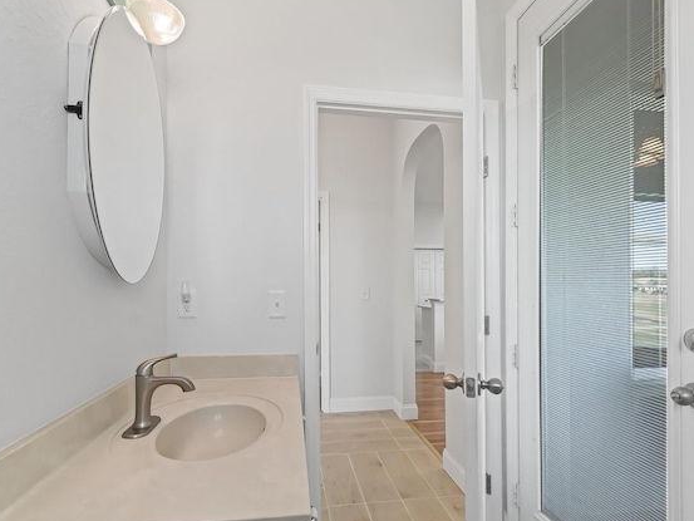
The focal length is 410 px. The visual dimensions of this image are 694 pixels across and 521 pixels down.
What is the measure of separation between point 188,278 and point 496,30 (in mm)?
1804

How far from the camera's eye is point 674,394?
1009 millimetres

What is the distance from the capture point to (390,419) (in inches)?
135

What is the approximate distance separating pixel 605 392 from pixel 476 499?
55 centimetres

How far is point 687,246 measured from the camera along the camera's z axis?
102 cm

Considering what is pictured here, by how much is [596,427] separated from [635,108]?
39.9 inches

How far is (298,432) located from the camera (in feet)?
3.40

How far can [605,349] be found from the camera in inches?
51.7

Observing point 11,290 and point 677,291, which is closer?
point 11,290

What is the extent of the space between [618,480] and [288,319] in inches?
50.1

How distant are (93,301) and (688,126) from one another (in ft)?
5.15

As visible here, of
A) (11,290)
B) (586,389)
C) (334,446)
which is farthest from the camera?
(334,446)

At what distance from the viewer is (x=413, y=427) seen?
3.27 meters

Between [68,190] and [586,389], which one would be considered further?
[586,389]

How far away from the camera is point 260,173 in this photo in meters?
1.74

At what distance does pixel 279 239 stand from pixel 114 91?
0.81 metres

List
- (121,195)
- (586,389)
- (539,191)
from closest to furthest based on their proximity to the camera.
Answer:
1. (121,195)
2. (586,389)
3. (539,191)

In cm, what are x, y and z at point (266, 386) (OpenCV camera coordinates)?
(-30, 48, 153)

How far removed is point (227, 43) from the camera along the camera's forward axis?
1.73 metres

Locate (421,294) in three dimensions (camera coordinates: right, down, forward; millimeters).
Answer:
(1294, 596, 7106)

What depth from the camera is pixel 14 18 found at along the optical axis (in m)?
0.78

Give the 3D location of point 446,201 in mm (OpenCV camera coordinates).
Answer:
(630, -373, 2594)

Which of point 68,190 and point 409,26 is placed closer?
point 68,190
